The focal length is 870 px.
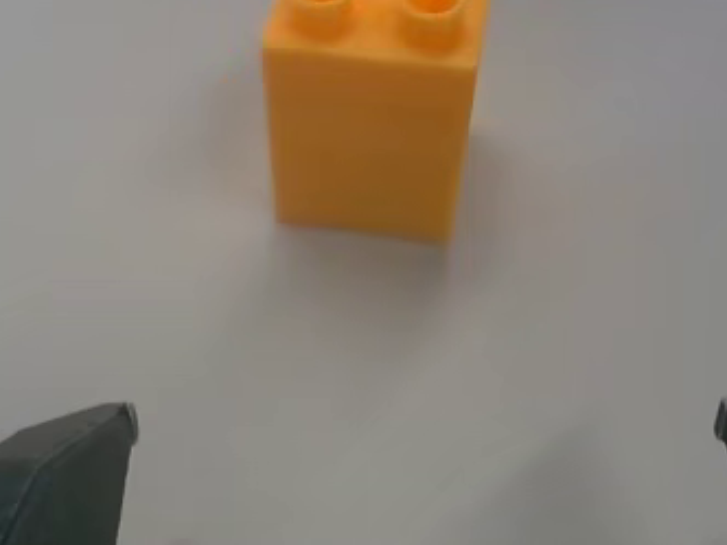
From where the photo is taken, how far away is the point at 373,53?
0.419 ft

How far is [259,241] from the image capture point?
152mm

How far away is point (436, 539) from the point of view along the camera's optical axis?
0.116 m

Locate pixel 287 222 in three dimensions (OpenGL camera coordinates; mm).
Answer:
(-13, 9, -154)

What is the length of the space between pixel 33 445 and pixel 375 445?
0.059m

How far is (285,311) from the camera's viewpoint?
143mm

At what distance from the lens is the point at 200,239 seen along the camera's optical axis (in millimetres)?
153

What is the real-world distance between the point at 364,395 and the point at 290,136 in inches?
1.67

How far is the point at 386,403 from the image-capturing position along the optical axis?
0.131 meters

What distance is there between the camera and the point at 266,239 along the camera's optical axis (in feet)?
0.501

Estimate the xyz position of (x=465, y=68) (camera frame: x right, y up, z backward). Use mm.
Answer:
(14, 29, -127)

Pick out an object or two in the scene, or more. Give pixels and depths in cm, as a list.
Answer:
- yellow-orange cube (379, 75): 12.9 cm

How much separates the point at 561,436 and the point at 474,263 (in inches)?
1.39

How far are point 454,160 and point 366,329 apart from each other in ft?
0.098

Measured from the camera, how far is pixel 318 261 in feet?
0.490
